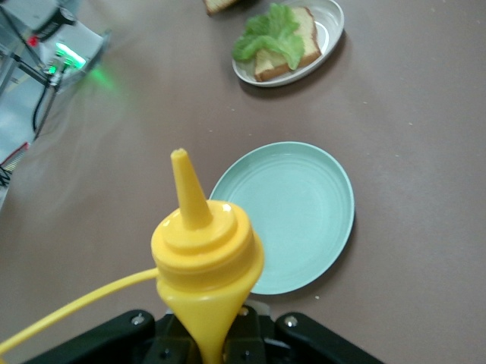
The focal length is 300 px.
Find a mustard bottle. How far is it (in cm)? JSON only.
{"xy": [206, 246], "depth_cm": 9.8}
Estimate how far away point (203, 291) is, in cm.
9.9
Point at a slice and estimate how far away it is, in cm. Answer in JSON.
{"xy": [270, 64], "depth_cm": 49.5}
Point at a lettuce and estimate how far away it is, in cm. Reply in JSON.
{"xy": [270, 30], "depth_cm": 51.2}
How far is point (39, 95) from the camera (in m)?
1.001
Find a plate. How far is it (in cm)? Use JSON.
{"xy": [292, 189], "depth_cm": 38.7}
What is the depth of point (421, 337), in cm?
26.4
